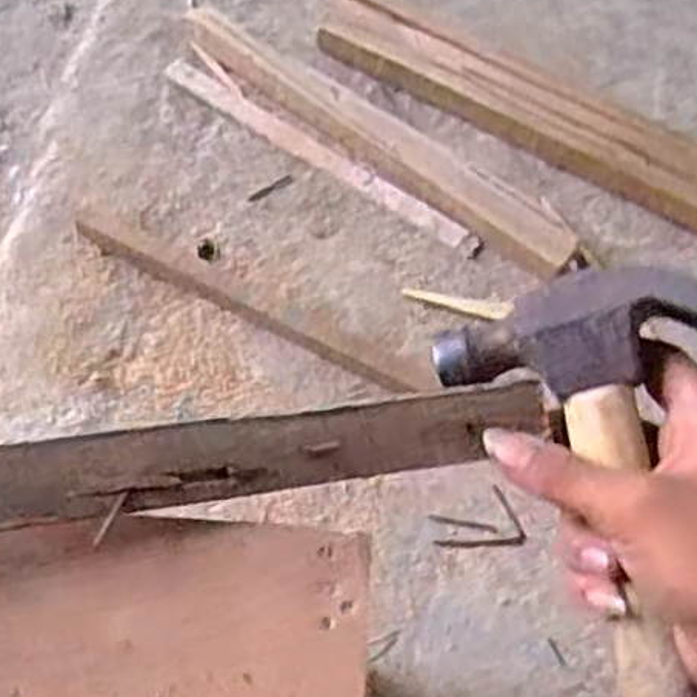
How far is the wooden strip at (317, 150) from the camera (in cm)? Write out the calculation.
Edges: (166, 67), (478, 247)
True size ≈ 26.3 cm
Size in the image = √((478 − 166)² + (247 − 67)²) = 360 px
Focal length ≈ 970 px
Distance = focal length × true size / size in the image = 970 × 26.3 / 360 = 70.9 cm
